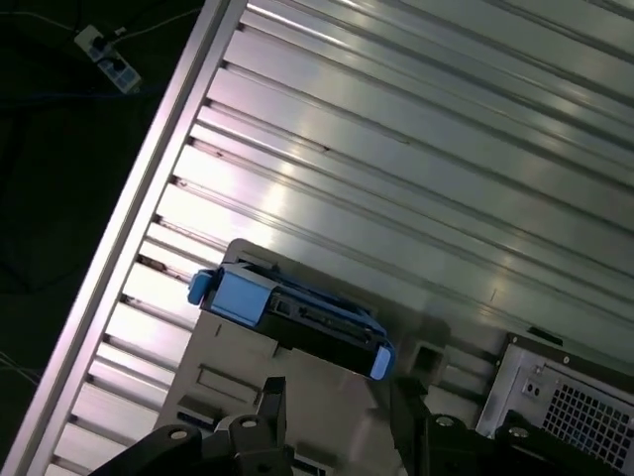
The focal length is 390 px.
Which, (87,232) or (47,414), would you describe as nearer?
(47,414)

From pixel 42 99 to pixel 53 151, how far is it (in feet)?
0.48

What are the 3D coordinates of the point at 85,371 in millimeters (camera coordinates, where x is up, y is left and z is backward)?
(-119, 211, -359)

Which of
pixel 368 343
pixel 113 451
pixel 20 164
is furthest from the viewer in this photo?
pixel 20 164

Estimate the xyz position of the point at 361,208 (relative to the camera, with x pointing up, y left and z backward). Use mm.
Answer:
(32, -44, -371)

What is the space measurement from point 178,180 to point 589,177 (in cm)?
39.4

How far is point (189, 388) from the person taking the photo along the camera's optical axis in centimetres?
35.0

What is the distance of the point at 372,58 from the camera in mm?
375

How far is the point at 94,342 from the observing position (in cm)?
36.0

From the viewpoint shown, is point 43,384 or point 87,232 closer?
point 43,384

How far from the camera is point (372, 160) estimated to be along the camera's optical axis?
0.37 meters

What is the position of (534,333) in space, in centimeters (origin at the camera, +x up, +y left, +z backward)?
(-8.6, -20.7, -36.7)

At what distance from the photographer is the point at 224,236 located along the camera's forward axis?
1.203 feet

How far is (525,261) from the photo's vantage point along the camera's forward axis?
1.211 ft

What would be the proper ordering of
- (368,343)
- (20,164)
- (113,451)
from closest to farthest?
(368,343) → (113,451) → (20,164)

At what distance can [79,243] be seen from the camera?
118.2cm

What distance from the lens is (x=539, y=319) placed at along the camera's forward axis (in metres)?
0.37

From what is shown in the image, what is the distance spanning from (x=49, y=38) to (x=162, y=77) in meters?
0.36

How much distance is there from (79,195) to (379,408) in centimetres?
123.2

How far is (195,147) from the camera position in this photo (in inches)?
14.66

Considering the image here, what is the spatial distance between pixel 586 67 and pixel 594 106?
0.04 meters

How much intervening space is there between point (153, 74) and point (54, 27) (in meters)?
0.33

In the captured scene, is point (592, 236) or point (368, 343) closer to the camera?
point (368, 343)
